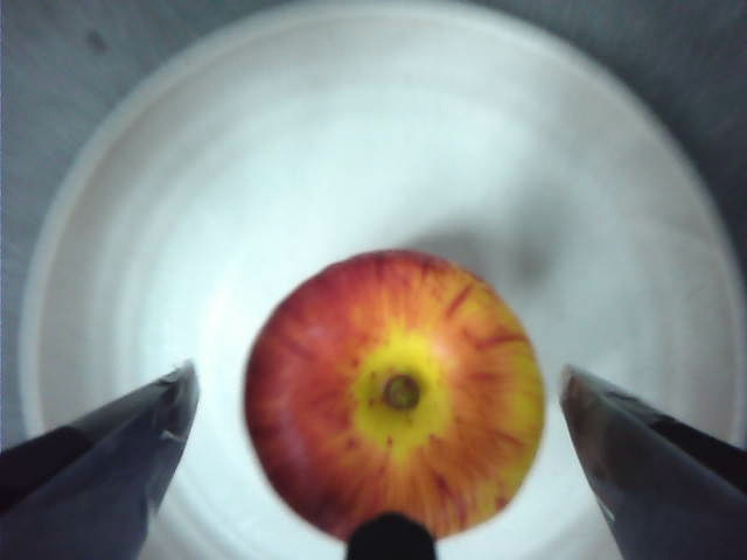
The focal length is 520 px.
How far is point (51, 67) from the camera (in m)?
0.17
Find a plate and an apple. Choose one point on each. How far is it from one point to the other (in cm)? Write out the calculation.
Plate: at (141, 210), depth ≈ 15.8 cm
Apple: at (396, 396), depth ≈ 10.4 cm
Offset in the image plane ≈ 8.7 cm
Depth offset = 15.8 - 10.4 = 5.4 cm
Straight-line distance = √(offset in the image plane² + depth offset²) = √(8.7² + 5.4²) = 10.2 cm
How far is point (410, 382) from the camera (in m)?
0.10
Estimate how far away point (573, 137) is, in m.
0.14
